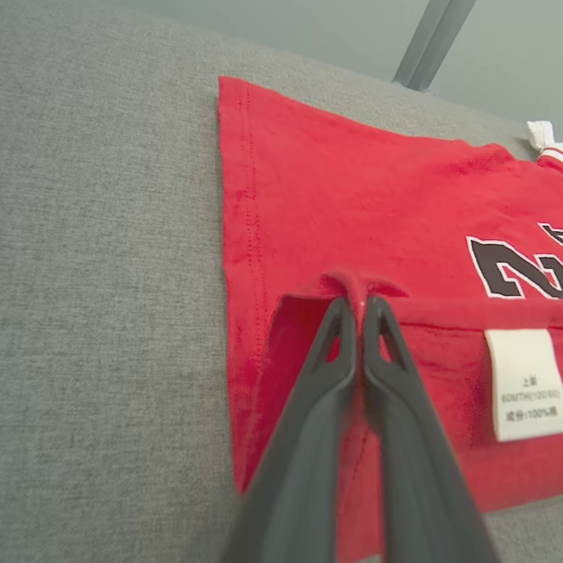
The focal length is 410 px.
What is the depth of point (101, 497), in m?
0.127
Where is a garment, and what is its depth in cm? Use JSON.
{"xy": [502, 243], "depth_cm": 26.5}
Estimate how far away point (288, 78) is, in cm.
31.1
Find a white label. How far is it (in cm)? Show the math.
Location: (528, 388)
Opposite edges: (522, 329), (533, 436)
Size in the image = √((533 - 522)² + (436 - 329)²) = 108 px
Actual size ≈ 3.2 cm
Distance = focal length · actual size / size in the image = 410 · 3.2 / 108 = 12.1 cm
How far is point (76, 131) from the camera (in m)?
0.202
